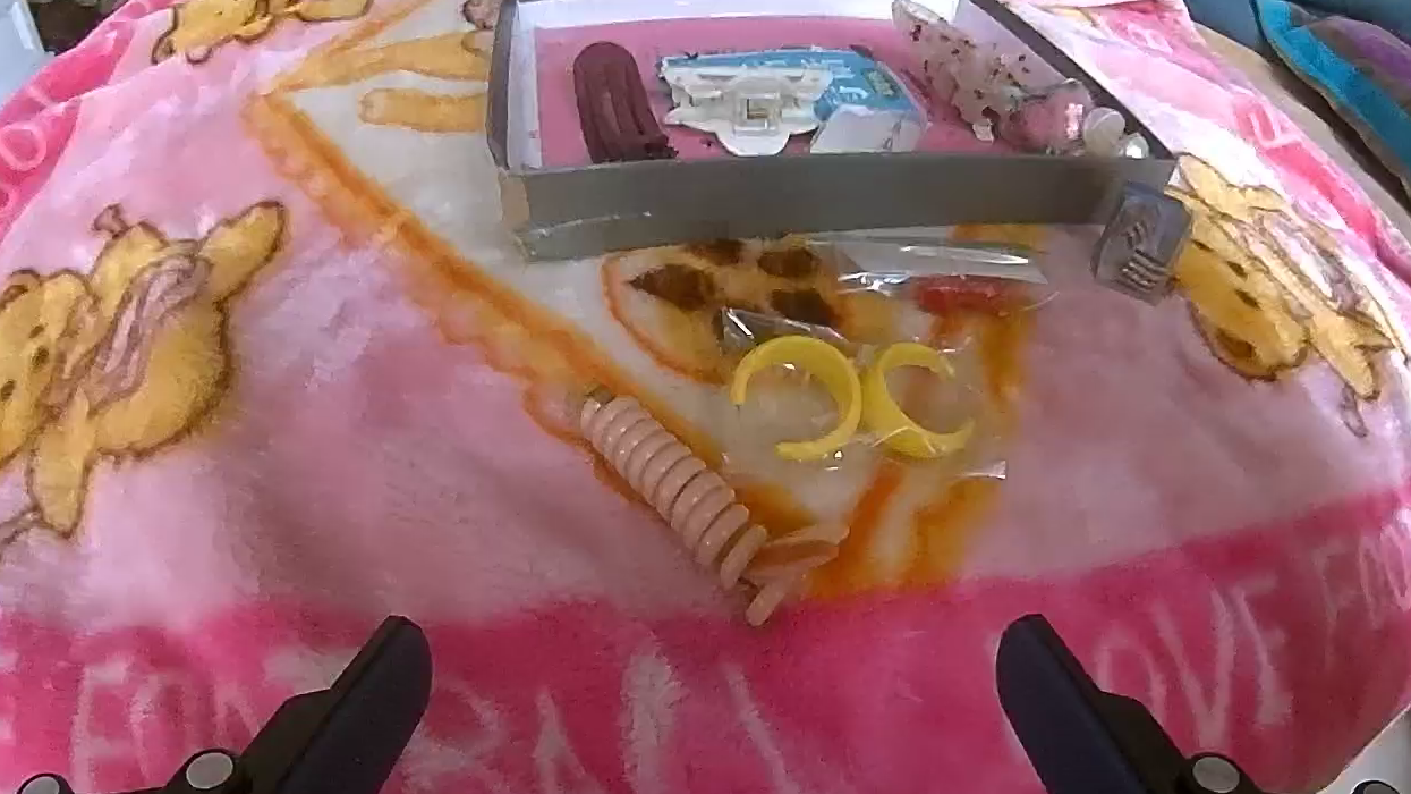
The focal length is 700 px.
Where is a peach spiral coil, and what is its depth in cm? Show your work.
Pixel: (681, 496)
Edge pixels: (627, 396), (800, 582)
Apparent size = sqrt((800 - 627)**2 + (582 - 396)**2) = 254 px
Actual size ~ 6.8 cm
Depth = focal length * actual size / apparent size = 700 * 6.8 / 254 = 18.7 cm
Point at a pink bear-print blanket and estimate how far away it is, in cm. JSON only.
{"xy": [257, 416], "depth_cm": 18.6}
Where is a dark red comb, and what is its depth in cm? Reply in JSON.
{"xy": [611, 98], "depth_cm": 29.6}
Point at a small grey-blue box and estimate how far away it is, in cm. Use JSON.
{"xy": [1140, 241], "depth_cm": 23.7}
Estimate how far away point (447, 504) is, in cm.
17.9
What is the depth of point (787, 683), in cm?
16.1
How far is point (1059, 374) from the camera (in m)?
0.22
